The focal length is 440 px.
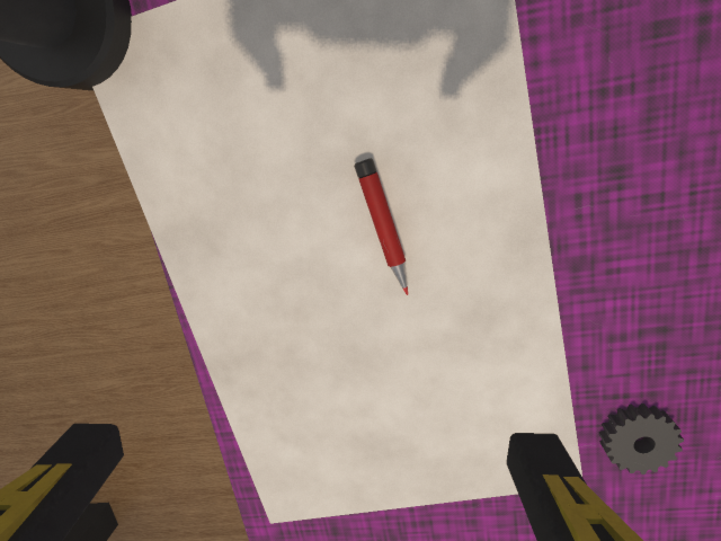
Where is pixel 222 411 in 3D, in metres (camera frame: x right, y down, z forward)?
(-0.114, 0.116, 0.364)

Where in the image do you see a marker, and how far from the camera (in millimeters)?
(382,219), 286 millimeters

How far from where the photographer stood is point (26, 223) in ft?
4.46

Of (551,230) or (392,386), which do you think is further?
(392,386)

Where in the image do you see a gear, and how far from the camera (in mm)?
[646,449], 324 mm

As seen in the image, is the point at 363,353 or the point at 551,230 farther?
the point at 363,353

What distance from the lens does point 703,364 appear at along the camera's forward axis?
309 mm

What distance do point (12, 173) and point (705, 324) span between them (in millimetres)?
1651

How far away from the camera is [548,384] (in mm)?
325

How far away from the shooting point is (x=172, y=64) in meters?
0.28

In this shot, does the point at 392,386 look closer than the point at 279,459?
Yes

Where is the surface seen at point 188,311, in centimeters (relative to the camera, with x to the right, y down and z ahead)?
(-13.1, 3.1, 33.7)

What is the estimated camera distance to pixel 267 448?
0.37 meters

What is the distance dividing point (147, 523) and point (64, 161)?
1.36 meters

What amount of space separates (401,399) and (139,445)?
62.69 inches

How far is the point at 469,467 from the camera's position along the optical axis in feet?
1.17

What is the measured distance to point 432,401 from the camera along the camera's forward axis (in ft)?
1.11

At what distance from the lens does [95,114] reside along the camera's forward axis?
4.039ft

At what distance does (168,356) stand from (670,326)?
145.4 cm
